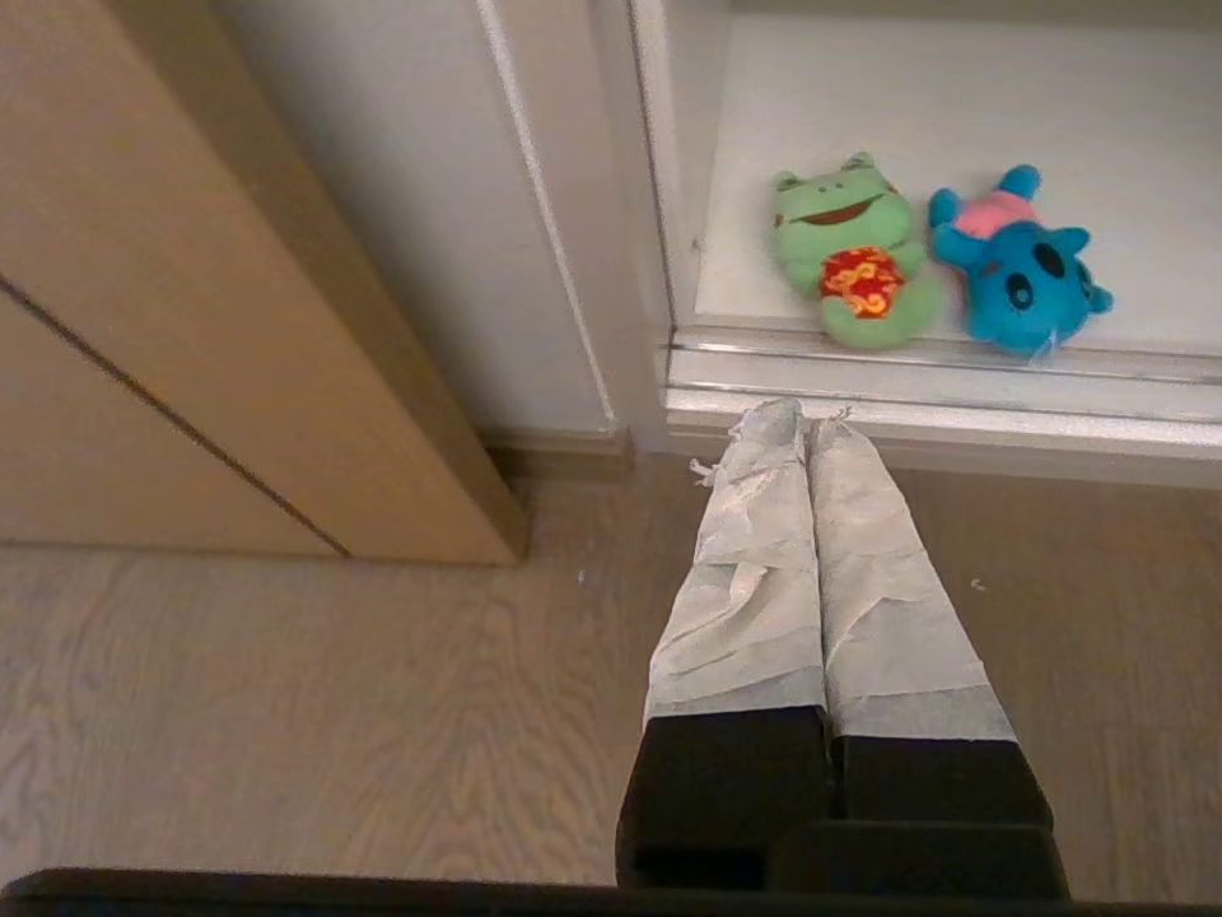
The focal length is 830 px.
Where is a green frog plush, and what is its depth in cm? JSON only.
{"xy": [850, 256], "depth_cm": 71.7}
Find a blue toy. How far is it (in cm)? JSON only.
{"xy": [1038, 297], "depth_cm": 67.9}
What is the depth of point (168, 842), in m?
0.668
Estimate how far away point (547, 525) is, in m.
0.777
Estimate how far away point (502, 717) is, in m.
0.705
